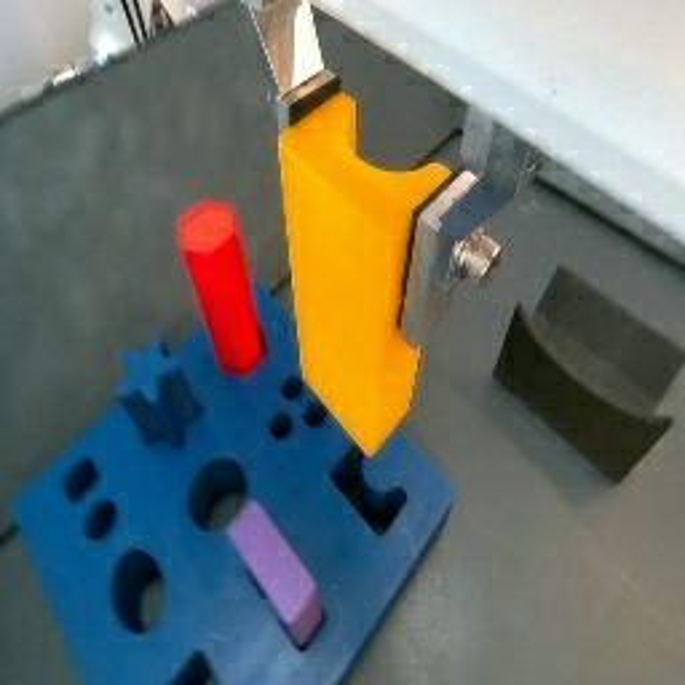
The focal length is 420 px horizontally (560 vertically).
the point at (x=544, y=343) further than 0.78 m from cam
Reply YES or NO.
NO.
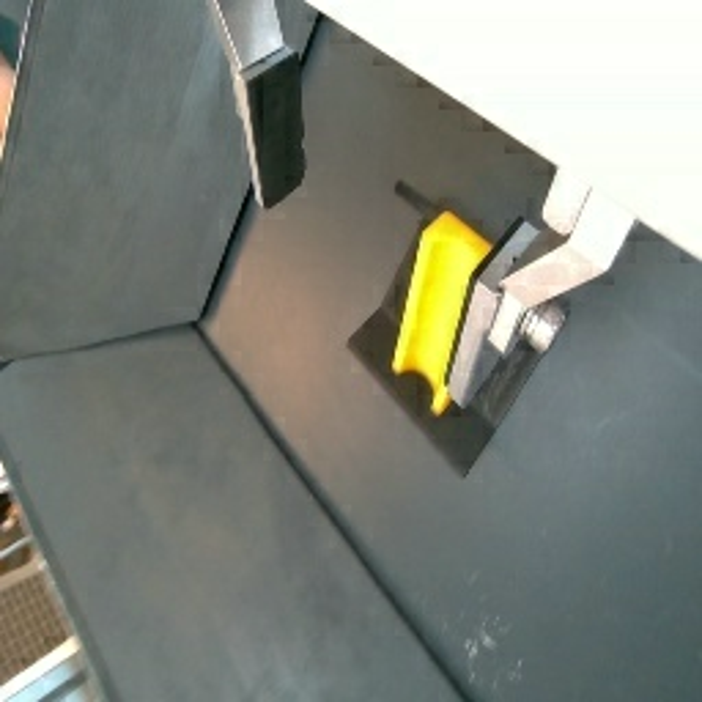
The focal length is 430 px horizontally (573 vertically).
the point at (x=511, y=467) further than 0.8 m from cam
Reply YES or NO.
NO.
